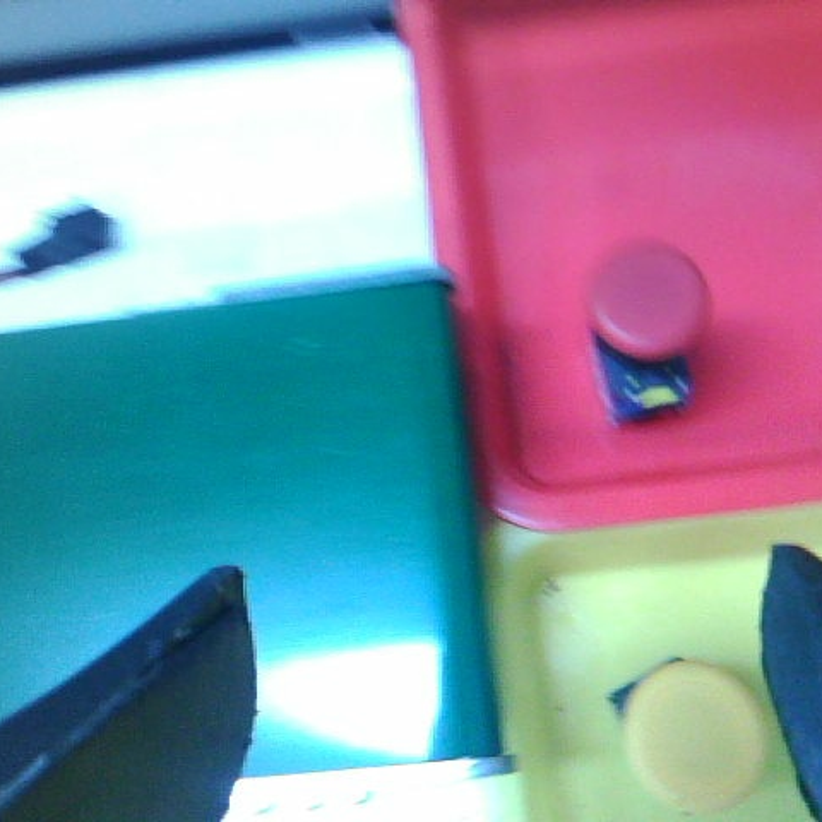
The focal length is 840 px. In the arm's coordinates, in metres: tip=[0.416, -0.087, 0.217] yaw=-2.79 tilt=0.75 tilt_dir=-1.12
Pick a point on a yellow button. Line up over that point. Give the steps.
Yellow button: pixel (696, 728)
Going straight down, the gripper lands at: (569, 690)
Offset right in the picture ≈ 0.037 m
Offset up in the picture ≈ -0.013 m
Picture right, in the arm's axes = (cos(yaw), sin(yaw)) = (cos(-2.79), sin(-2.79)) = (-0.939, -0.344)
Picture up, in the arm's axes = (-sin(yaw), cos(yaw)) = (0.344, -0.939)
Move = offset right × picture right + offset up × picture up = 0.037 × (-0.939, -0.344) + (-0.013) × (0.344, -0.939) = (-0.039, -0.001) m
New position = tip + move = (0.416, -0.087) + (-0.039, -0.001) = (0.377, -0.088) m
Length of the move = √((-0.039)² + (-0.001)²) = 0.039 m
Lined up already (within 0.02 m)? 0.039 ≥ 0.02, so no
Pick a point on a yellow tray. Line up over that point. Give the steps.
Yellow tray: pixel (593, 607)
Going straight down, the gripper lands at: (569, 690)
Offset right in the picture ≈ 0.011 m
Offset up in the picture ≈ 0.029 m
Picture right, in the arm's axes = (cos(yaw), sin(yaw)) = (cos(-2.79), sin(-2.79)) = (-0.939, -0.344)
Picture up, in the arm's axes = (-sin(yaw), cos(yaw)) = (0.344, -0.939)
Move = offset right × picture right + offset up × picture up = 0.011 × (-0.939, -0.344) + 0.029 × (0.344, -0.939) = (0.000, -0.031) m
New position = tip + move = (0.416, -0.087) + (0.000, -0.031) = (0.416, -0.118) m
Length of the move = √(0.000² + (-0.031)²) = 0.031 m
Lined up already (within 0.02 m)? 0.031 ≥ 0.02, so no
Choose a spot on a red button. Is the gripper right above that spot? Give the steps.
Red button: pixel (649, 295)
Going straight down, the gripper lands at: (569, 690)
Offset right in the picture ≈ 0.034 m
Offset up in the picture ≈ 0.113 m
Picture right, in the arm's axes = (cos(yaw), sin(yaw)) = (cos(-2.79), sin(-2.79)) = (-0.939, -0.344)
Picture up, in the arm's axes = (-sin(yaw), cos(yaw)) = (0.344, -0.939)
Move = offset right × picture right + offset up × picture up = 0.034 × (-0.939, -0.344) + 0.113 × (0.344, -0.939) = (0.007, -0.118) m
New position = tip + move = (0.416, -0.087) + (0.007, -0.118) = (0.423, -0.205) m
Length of the move = √(0.007² + (-0.118)²) = 0.118 m
Lined up (within 0.02 m)? 0.118 ≥ 0.02, so no
